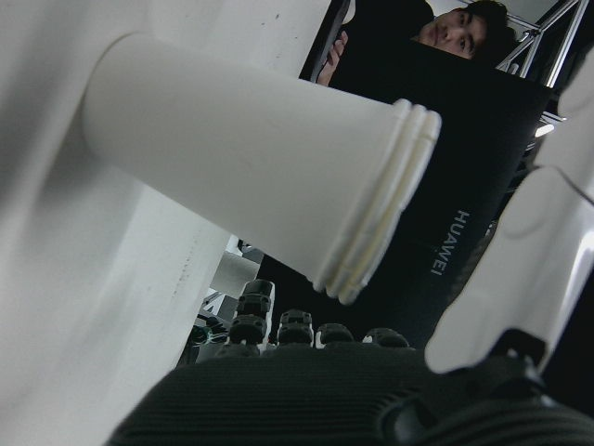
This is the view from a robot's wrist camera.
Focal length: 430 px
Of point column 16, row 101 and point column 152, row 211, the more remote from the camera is point column 152, row 211.
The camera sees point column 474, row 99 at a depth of 64.4 cm.
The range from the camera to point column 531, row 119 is 63.6 cm.
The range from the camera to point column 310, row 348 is 10.1 cm.
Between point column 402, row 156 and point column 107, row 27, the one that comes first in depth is point column 402, row 156.
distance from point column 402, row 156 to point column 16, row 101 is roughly 11.4 cm
